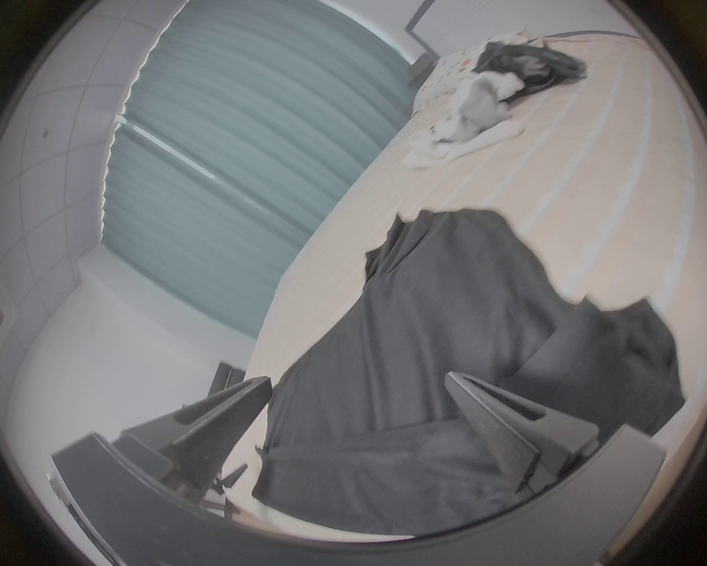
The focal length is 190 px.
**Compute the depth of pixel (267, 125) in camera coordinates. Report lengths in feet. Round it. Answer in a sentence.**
Its depth is about 4 ft.

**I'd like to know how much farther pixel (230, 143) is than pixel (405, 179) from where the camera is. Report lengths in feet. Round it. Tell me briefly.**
Roughly 2 ft.

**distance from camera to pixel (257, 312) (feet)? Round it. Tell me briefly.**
7 ft.

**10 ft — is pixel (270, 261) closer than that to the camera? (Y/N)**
Y.

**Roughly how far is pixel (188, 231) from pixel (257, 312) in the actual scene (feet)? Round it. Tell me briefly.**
Somewhere around 4 ft.

